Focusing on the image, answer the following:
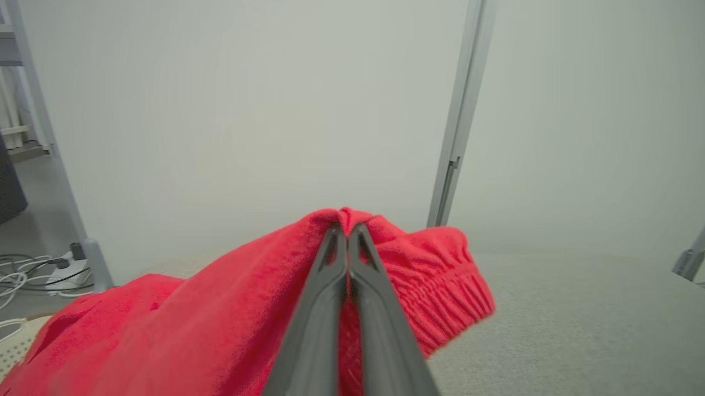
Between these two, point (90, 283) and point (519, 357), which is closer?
point (519, 357)

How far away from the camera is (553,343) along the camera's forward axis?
0.326 metres

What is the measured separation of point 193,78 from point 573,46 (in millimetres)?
912

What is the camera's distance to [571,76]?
693 mm

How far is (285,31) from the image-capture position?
59.9 centimetres

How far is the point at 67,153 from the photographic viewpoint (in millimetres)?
631

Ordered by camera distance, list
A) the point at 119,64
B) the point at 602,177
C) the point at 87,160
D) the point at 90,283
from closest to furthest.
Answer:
the point at 119,64
the point at 87,160
the point at 602,177
the point at 90,283

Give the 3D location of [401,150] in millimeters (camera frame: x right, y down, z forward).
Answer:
(129, -124, 724)

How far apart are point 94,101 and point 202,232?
1.268ft

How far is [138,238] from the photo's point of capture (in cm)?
73.2

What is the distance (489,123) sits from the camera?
28.56 inches

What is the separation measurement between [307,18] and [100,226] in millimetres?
752

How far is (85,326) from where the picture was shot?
0.252 metres

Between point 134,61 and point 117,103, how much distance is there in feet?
0.347

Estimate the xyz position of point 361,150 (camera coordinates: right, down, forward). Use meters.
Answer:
(0.022, -0.122, 0.712)

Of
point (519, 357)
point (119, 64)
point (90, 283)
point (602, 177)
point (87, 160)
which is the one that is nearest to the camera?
point (519, 357)

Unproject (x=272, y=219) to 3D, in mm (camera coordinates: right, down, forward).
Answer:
(-221, 61, 753)

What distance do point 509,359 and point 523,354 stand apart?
0.023m

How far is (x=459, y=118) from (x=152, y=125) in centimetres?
75.2

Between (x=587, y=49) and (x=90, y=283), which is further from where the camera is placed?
(x=90, y=283)

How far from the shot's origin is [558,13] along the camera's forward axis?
0.635m

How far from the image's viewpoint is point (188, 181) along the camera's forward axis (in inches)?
27.15

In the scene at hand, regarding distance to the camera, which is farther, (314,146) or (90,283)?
(90,283)
